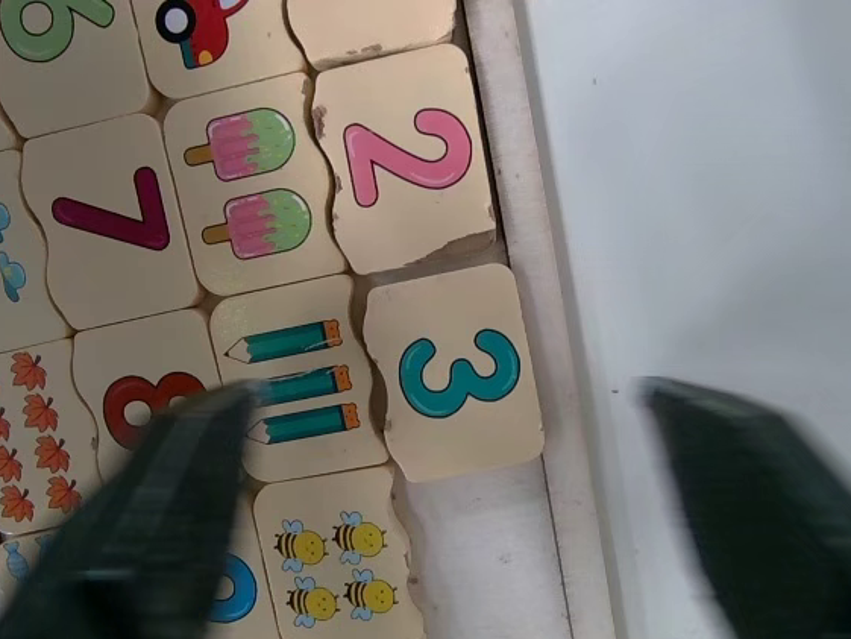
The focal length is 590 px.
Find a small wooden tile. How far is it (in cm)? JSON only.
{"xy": [287, 337], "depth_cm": 10.6}
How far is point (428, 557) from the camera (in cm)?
11.2
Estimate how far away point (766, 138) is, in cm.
9.7
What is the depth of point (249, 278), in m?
0.10
